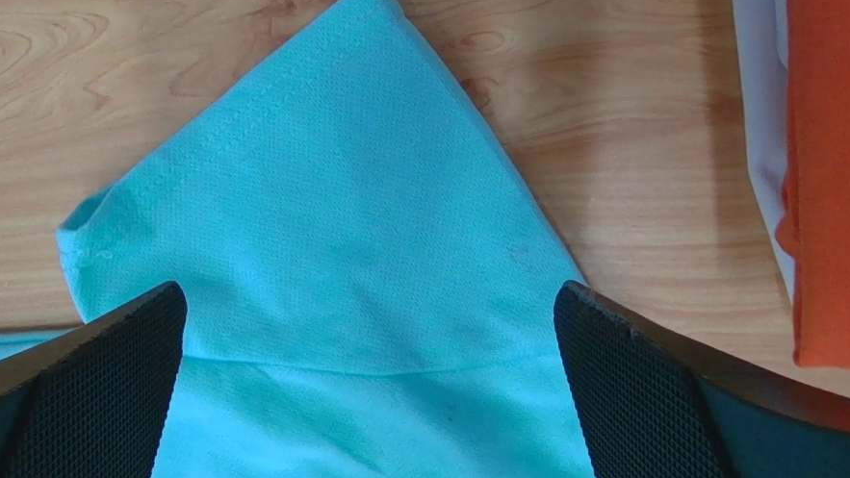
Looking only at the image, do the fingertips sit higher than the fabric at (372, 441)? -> yes
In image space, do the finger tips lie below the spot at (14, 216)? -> yes
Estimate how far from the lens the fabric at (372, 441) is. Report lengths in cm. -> 24.2 centimeters
